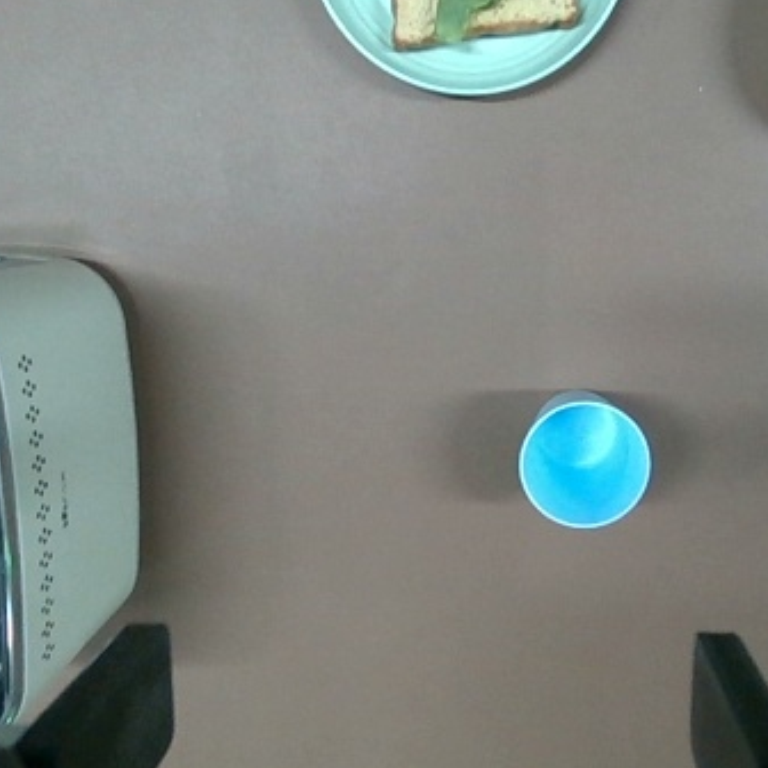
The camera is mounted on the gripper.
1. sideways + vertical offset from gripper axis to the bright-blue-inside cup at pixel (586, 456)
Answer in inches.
2.9 inches to the right; 1.9 inches down
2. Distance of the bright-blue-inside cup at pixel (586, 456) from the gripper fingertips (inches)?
17.2 inches
